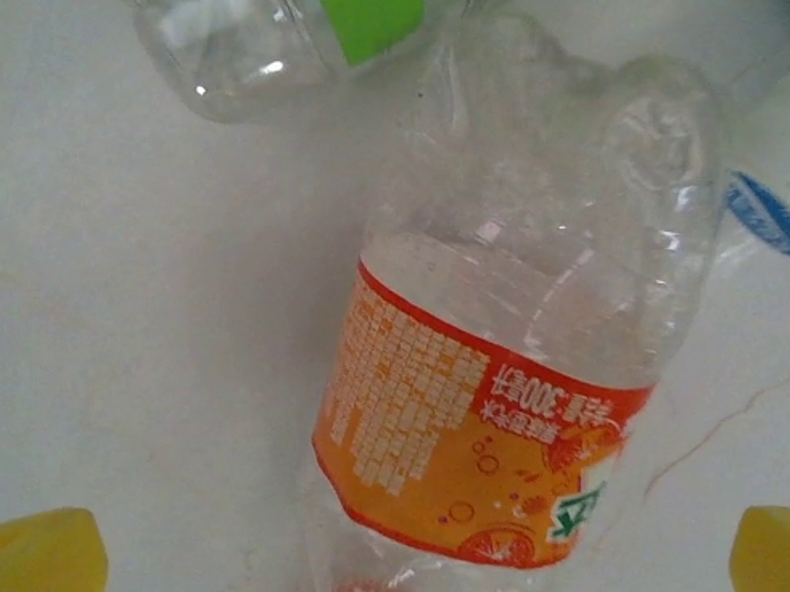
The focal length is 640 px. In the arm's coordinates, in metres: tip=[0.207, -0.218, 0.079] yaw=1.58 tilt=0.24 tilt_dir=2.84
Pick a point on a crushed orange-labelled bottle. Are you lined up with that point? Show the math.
Crushed orange-labelled bottle: at (488, 435)
Where the gripper would land: (412, 496)
Gap right in the image ≈ 0.011 m
Gap up in the image ≈ 0.013 m
Image right, in the arm's axes = (cos(yaw), sin(yaw)) = (cos(1.58), sin(1.58)) = (-0.009, 1.000)
Image up, in the arm's axes = (-sin(yaw), cos(yaw)) = (-1.000, -0.009)
Move = gap right · image right + gap up · image up = 0.011 · (-0.009, 1.000) + 0.013 · (-1.000, -0.009) = (-0.013, 0.011) m
New position = tip + move = (0.207, -0.218) + (-0.013, 0.011) = (0.194, -0.207) m
Distance to move = √((-0.013)² + 0.011²) = 0.017 m
Lined up (within 0.02 m)? 0.017 < 0.02, so yes
